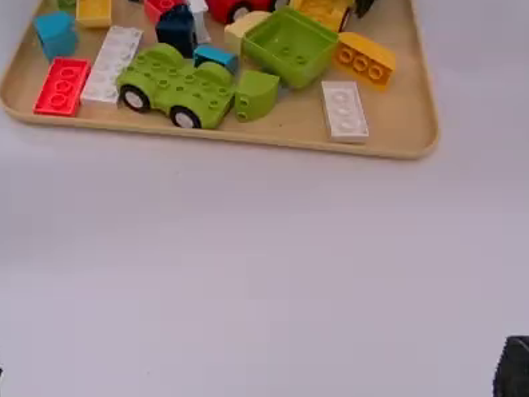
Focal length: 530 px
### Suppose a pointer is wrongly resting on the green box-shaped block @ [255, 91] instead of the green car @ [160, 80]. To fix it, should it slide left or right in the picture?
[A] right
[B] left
B

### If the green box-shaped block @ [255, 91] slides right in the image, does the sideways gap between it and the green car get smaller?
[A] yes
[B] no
B

